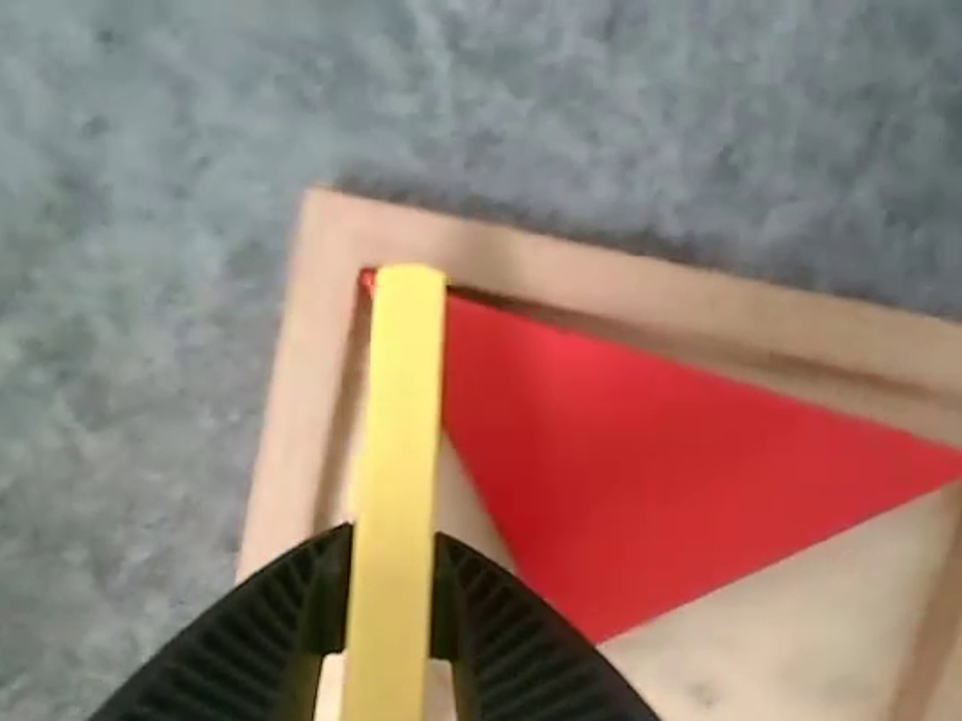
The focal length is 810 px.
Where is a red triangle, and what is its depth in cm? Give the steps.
Pixel: (660, 463)
Endpoints: (639, 623), (715, 373)
Span in pixels = sqrt((715 - 639)^2 + (623 - 373)^2) = 261 px
Actual span: about 4.1 cm
Depth = focal length * actual span / span in pixels = 810 * 4.1 / 261 = 12.7 cm
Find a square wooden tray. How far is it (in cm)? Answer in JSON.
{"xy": [307, 394], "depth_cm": 12.7}
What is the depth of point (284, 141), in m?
0.13
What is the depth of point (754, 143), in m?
0.12
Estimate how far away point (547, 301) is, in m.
0.12
